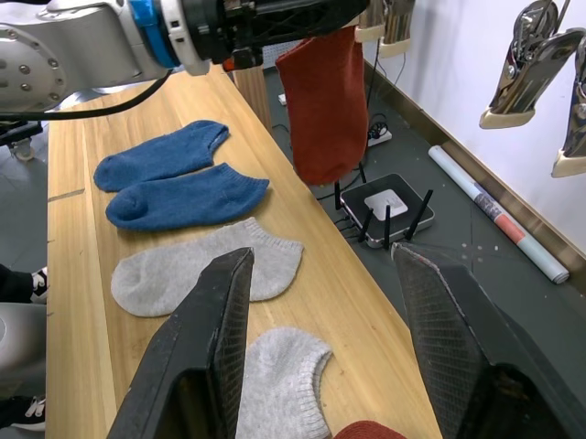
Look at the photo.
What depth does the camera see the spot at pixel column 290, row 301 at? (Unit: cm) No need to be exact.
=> 30 centimeters
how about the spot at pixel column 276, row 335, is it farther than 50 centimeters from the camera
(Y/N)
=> N
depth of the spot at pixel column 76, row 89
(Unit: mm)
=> 218 millimeters
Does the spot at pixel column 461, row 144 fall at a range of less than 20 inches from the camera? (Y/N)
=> N
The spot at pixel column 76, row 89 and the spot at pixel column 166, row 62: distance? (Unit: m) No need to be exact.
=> 0.06 meters
